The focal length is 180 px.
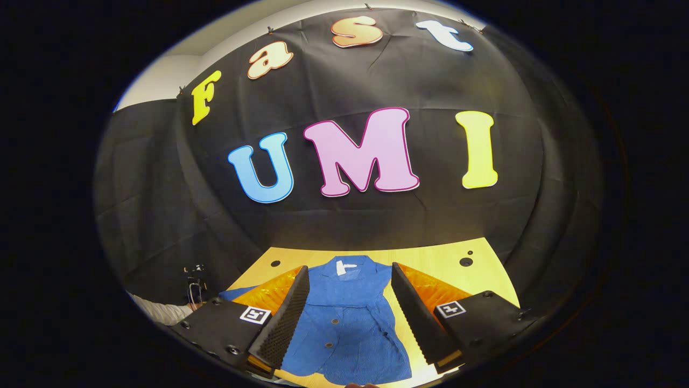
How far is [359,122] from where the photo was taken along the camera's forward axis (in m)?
0.51

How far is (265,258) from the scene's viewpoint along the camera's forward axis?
828 mm

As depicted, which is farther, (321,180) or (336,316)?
(321,180)

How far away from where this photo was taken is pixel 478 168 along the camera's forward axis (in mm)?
468

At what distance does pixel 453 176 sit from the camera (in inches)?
20.12

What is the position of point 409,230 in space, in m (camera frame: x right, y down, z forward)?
(0.263, 0.149, 0.661)

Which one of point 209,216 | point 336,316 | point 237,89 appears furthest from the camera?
point 209,216

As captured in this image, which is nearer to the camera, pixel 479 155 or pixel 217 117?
pixel 479 155

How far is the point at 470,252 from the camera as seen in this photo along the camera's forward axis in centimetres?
54.9

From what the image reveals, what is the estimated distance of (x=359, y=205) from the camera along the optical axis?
65.4cm

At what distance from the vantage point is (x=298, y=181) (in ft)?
2.19

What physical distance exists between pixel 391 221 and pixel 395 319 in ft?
1.37

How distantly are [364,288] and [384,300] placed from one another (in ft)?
0.32

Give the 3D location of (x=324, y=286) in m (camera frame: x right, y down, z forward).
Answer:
(-0.077, 0.371, 0.557)

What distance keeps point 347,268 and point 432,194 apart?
0.47 metres

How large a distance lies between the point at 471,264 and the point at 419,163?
1.601 ft

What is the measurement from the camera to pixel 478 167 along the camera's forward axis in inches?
18.32

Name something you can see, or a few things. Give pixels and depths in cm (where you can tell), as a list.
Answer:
- wooden table [431,253]: 63.3 cm
- blue button-up garment [344,323]: 37.6 cm
- pale sleeve [156,312]
